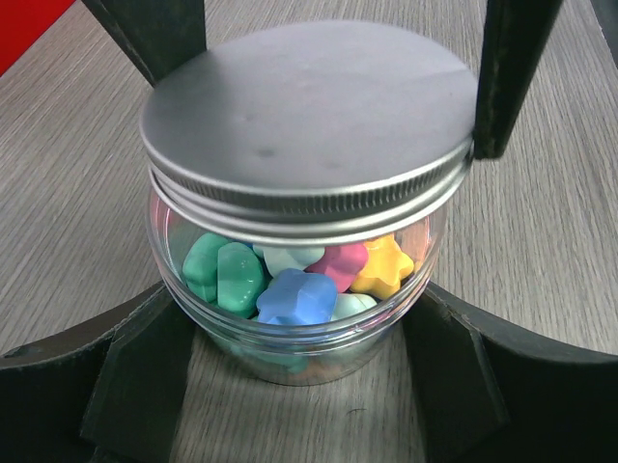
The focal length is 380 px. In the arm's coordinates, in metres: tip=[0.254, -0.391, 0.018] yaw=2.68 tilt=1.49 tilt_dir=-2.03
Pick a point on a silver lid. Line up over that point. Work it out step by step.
Silver lid: pixel (305, 134)
Going straight down, the gripper lands at: (301, 279)
Gap right in the image ≈ 0.005 m
Gap up in the image ≈ -0.010 m, after correcting for the viewing angle (in raw pixels, the point is above the landing spot)
Image right, in the arm's axes = (cos(yaw), sin(yaw)) = (cos(2.68), sin(2.68)) = (-0.895, 0.445)
Image up, in the arm's axes = (-sin(yaw), cos(yaw)) = (-0.445, -0.895)
Move = gap right * image right + gap up * image up = 0.005 * (-0.895, 0.445) + (-0.010) * (-0.445, -0.895) = (0.000, 0.011) m
Target = tip + move = (0.254, -0.391) + (0.000, 0.011) = (0.254, -0.380) m
Distance to move = sqrt(0.000^2 + 0.011^2) = 0.011 m
Already lined up (within 0.02 m)? 0.011 < 0.02, so yes
